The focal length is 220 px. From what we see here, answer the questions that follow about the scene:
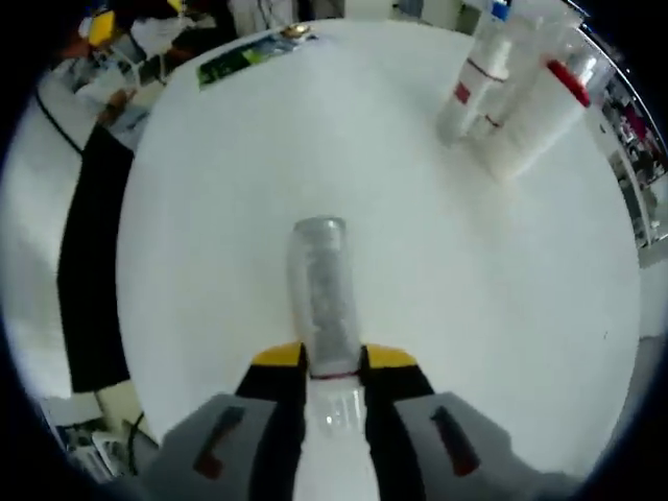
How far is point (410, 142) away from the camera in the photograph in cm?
16.7

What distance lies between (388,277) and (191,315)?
147 mm

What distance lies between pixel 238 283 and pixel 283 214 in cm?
5.8

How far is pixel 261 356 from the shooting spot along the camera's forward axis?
0.09 meters

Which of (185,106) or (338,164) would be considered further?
(185,106)

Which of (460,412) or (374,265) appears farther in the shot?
(374,265)

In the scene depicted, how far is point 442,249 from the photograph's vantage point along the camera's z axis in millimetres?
143

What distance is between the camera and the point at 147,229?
0.498 ft

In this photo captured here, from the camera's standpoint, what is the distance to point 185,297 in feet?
0.45

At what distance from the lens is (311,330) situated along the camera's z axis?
0.325 feet

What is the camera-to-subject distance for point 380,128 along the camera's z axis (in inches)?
6.73

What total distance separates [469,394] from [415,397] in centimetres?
10.5

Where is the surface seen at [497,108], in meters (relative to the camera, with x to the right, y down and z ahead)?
(0.133, -0.115, 0.113)

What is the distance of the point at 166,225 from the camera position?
0.498ft

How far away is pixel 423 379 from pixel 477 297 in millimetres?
94

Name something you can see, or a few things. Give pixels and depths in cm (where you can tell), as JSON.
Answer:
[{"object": "fallen clear bottle", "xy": [321, 287]}, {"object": "counter", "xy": [209, 240], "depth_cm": 14.8}, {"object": "standing bottles", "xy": [511, 99]}]

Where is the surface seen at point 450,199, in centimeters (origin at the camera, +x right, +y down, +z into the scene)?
(9.1, -3.8, 15.3)
